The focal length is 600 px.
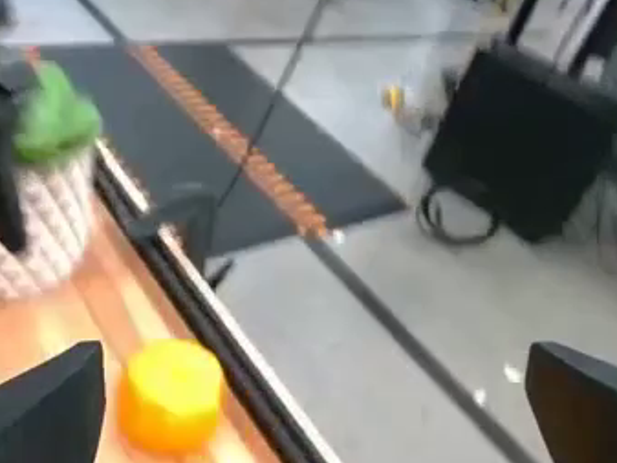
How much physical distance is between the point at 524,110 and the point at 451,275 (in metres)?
0.633

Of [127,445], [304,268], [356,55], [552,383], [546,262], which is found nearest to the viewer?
[552,383]

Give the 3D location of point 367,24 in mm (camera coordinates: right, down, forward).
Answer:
(361, -1296, 3827)

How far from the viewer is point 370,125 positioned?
2.739 m

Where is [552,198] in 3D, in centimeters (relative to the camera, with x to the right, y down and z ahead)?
(87.0, -11.6, 219.8)

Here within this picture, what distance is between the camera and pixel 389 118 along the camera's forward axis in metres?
2.853

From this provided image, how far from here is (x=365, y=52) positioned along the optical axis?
3.448m

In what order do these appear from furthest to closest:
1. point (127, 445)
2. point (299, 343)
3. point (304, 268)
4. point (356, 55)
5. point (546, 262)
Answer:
point (356, 55)
point (546, 262)
point (304, 268)
point (299, 343)
point (127, 445)

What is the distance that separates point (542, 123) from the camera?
6.909ft

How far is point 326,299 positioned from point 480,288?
0.574 meters

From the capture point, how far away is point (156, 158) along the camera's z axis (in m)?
2.098

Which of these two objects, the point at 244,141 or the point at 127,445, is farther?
the point at 244,141

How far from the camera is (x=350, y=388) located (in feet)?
5.064

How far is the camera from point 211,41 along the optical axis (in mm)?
3017

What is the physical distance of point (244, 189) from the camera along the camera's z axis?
6.871 ft

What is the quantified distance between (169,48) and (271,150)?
905 mm

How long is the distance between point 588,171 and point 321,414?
4.260ft

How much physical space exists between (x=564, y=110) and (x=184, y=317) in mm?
1882

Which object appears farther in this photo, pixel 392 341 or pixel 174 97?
pixel 174 97

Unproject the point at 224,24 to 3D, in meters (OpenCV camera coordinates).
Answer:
(-0.460, -1.116, 3.244)

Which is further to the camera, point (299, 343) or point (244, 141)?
point (244, 141)

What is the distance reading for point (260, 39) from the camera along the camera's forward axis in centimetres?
321.5

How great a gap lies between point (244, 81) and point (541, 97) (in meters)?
1.302
